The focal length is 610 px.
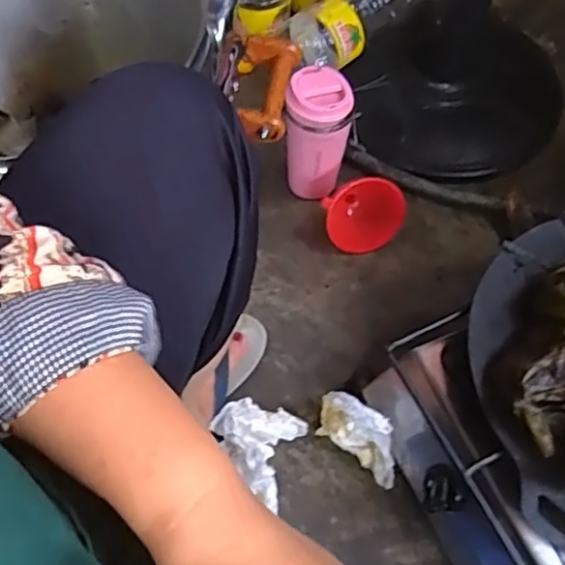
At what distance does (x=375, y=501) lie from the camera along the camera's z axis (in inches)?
28.17

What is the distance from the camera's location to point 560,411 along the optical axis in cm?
59.1

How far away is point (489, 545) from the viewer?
951mm

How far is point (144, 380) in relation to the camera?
279 mm

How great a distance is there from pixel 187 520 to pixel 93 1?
0.73 metres

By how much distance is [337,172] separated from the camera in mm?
902

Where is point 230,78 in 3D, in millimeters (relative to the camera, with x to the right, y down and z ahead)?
(-53, -206, 614)

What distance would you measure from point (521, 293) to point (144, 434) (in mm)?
526

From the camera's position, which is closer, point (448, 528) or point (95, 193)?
point (95, 193)

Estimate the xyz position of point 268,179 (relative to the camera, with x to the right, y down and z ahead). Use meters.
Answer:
(-0.022, -0.155, 0.917)

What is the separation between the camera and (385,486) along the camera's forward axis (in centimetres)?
71.5

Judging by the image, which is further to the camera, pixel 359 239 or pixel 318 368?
pixel 359 239

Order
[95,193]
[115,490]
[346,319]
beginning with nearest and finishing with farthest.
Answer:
[115,490] < [95,193] < [346,319]

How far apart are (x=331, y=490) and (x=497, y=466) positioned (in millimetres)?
196

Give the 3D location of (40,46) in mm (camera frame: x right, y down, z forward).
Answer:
(-333, -323, 817)

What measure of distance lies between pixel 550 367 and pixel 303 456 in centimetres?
29.8

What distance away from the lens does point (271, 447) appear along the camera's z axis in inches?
28.69

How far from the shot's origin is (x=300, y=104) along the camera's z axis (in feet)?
2.50

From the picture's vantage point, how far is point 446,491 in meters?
0.65

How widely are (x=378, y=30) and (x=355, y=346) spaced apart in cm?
54.5

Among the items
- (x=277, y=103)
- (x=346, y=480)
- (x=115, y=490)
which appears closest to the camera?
(x=115, y=490)

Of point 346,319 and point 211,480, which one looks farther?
point 346,319

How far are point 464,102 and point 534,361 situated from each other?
20.62 inches
